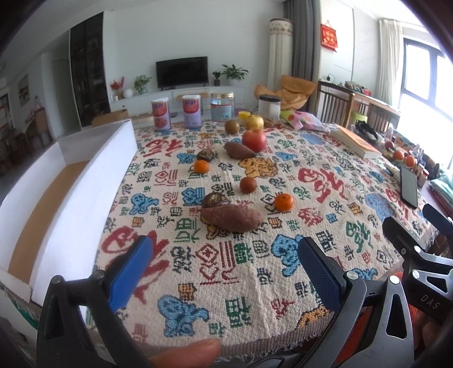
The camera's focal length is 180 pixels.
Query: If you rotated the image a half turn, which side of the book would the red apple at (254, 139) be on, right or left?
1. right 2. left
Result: 1
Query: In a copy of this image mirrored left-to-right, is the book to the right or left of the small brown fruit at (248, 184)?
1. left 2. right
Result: 1
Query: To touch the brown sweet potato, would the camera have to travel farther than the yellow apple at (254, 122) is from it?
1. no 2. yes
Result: 1
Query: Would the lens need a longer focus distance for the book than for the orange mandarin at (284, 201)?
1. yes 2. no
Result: 1
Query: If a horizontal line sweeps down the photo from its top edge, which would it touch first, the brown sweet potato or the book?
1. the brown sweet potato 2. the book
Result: 2
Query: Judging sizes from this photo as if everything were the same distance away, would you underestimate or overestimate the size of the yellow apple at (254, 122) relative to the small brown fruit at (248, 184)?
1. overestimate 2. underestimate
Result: 2
